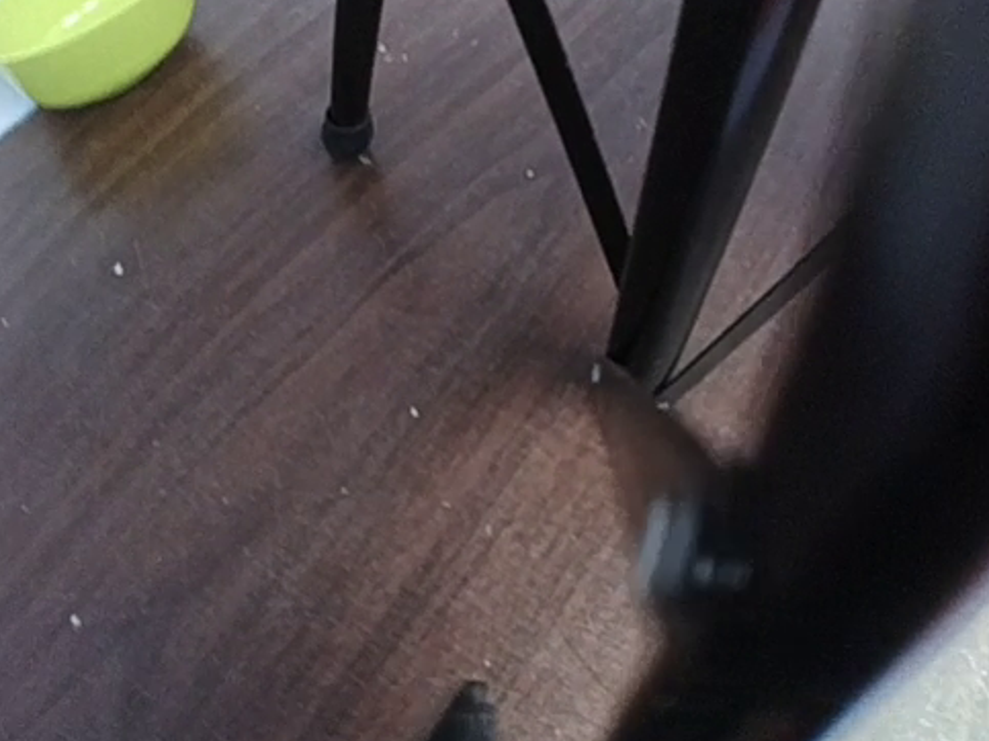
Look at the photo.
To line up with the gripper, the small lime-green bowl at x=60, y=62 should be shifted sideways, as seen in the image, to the right.
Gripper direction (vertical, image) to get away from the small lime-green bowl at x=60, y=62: down.
